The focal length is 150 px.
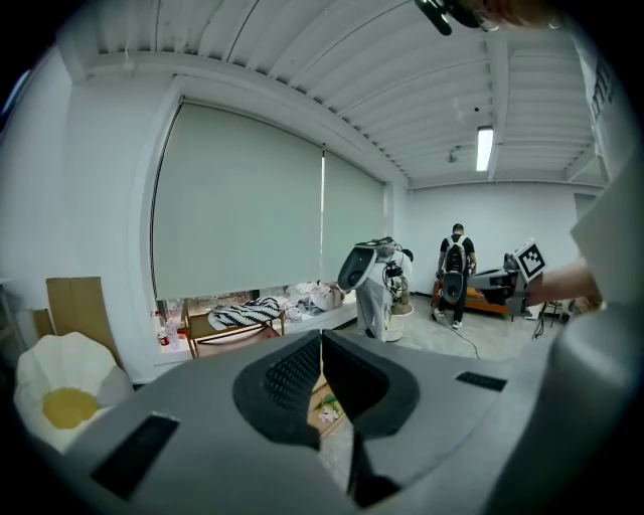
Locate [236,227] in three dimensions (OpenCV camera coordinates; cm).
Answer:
(-74.9, -26.3, 125.8)

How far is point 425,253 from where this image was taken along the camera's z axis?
3216 millimetres

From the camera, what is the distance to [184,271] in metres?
1.00

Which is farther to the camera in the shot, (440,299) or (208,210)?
(440,299)

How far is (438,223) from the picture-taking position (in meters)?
2.96

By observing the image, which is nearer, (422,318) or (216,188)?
(216,188)

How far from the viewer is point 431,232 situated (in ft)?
10.13

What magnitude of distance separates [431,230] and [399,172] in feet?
4.99

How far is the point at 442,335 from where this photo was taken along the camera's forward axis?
1.67 meters

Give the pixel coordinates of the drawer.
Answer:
[327, 403]

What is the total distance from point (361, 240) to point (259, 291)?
176.4 cm

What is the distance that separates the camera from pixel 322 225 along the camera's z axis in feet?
6.25

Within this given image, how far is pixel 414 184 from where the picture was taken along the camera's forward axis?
10.309 ft

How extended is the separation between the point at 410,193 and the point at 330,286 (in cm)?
324.1

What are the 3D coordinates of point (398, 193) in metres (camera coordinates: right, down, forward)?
(1.710, -1.383, 2.961)

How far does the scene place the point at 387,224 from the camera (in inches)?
115.84

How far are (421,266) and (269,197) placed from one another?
359.7 cm

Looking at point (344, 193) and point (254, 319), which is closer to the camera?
point (254, 319)
